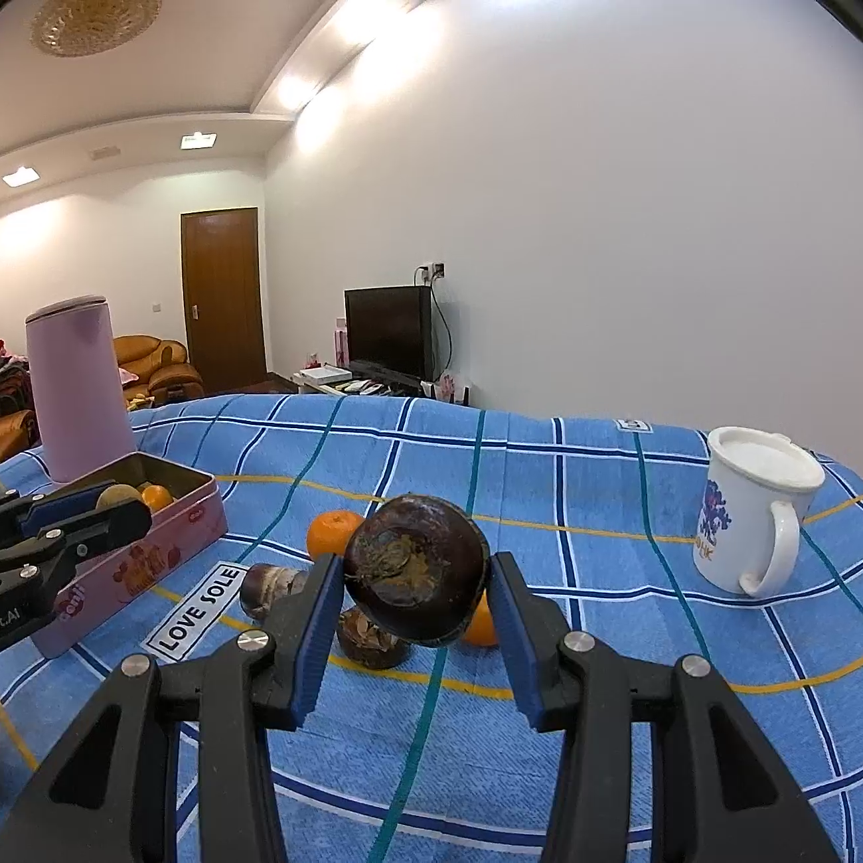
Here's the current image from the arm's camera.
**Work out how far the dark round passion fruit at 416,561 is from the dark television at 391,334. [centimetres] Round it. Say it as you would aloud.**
one hundred ninety-nine centimetres

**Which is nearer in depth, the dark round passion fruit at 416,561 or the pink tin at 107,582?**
the dark round passion fruit

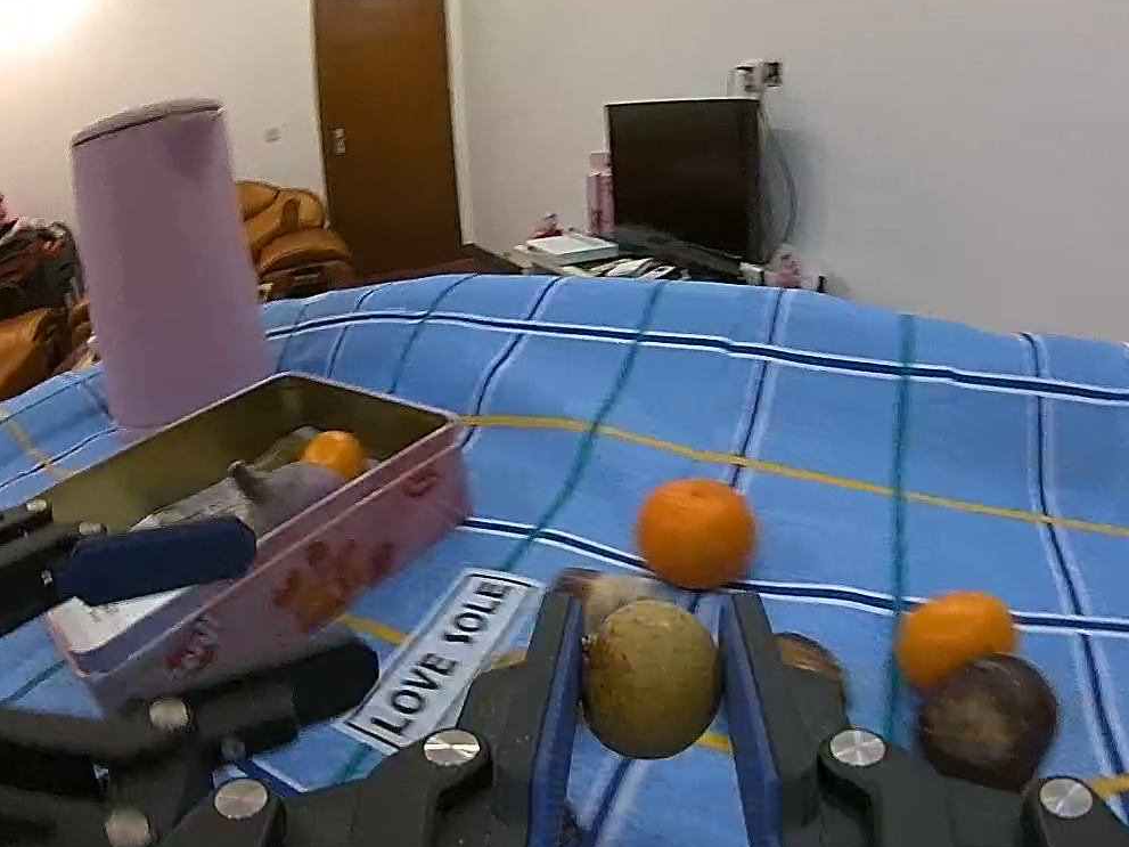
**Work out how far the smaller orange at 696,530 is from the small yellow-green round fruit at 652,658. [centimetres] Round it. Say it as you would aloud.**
fifteen centimetres

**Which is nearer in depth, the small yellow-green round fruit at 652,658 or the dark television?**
the small yellow-green round fruit

